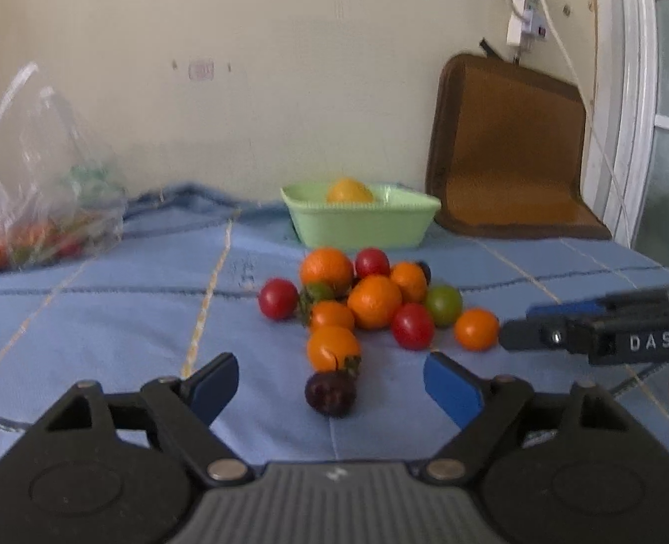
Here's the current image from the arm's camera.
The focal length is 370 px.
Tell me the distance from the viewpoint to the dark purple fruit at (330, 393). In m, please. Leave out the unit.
0.175
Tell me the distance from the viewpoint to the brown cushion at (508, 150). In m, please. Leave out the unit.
0.555
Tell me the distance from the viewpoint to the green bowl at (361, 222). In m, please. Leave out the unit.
0.374
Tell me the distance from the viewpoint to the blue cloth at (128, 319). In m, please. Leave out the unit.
0.245
